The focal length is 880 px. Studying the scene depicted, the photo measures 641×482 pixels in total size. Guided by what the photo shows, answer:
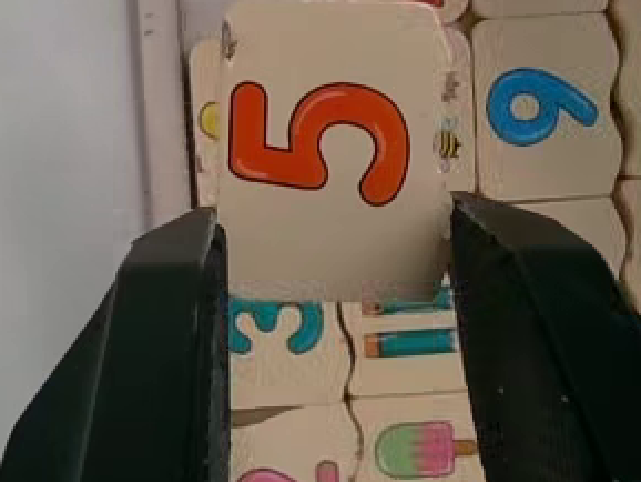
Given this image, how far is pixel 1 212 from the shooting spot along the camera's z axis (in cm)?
17.1

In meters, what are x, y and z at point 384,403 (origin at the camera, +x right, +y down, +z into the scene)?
(0.012, 0.032, 0.179)

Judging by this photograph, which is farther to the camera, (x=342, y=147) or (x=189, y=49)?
(x=189, y=49)

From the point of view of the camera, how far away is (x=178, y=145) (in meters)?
0.17

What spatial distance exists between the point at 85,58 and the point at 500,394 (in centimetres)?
11.4

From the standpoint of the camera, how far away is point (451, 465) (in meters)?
0.18

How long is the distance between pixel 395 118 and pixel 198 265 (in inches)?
1.25

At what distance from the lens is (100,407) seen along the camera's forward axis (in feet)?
0.22

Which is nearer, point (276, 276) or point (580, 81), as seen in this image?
point (276, 276)

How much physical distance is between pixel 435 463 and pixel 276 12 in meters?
0.11

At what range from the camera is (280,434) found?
7.06 inches

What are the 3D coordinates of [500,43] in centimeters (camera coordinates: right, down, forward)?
(3.5, -3.8, 16.9)

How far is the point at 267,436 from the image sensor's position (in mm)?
179

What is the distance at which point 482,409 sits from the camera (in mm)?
95

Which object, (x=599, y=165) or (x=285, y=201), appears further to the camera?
(x=599, y=165)

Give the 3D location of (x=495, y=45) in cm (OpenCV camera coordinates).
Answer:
(3.4, -3.8, 16.9)

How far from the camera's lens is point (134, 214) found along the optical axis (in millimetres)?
172

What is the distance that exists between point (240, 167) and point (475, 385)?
3.5 centimetres

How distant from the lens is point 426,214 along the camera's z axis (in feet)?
0.33

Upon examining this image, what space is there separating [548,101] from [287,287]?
0.298 feet
